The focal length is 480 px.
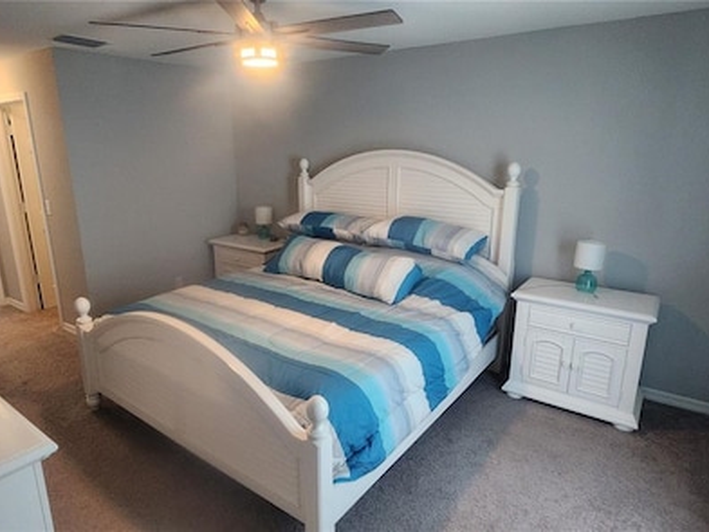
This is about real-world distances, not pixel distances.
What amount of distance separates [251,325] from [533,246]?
1.91 m

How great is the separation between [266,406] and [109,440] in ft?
4.40

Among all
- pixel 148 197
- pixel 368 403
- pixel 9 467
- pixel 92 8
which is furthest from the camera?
pixel 148 197

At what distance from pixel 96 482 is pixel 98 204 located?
2071 millimetres

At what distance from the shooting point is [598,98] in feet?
9.15

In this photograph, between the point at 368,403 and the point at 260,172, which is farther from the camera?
the point at 260,172

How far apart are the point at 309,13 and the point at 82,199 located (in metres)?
2.11

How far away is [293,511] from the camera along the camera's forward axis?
177 cm

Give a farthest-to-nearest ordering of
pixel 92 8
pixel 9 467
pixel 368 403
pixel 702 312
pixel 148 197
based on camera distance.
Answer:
1. pixel 148 197
2. pixel 702 312
3. pixel 92 8
4. pixel 368 403
5. pixel 9 467

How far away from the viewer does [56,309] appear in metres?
4.40

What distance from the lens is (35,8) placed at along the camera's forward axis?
7.37ft

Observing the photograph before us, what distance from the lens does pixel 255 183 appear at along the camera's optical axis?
4402mm

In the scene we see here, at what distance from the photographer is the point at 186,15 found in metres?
2.41

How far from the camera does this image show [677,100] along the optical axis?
2603mm

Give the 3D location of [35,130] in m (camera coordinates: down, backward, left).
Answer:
(-1.01, -3.46, 2.39)

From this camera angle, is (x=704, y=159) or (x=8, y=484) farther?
(x=704, y=159)

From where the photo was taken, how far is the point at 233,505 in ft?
6.77

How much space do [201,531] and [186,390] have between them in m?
0.57

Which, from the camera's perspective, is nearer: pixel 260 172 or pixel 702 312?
pixel 702 312

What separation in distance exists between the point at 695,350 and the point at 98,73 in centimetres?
421

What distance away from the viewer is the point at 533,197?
3.11 m

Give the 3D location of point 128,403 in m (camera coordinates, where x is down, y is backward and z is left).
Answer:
(0.72, -2.44, 1.18)

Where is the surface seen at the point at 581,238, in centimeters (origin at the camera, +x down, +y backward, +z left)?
(-16, -299, -137)
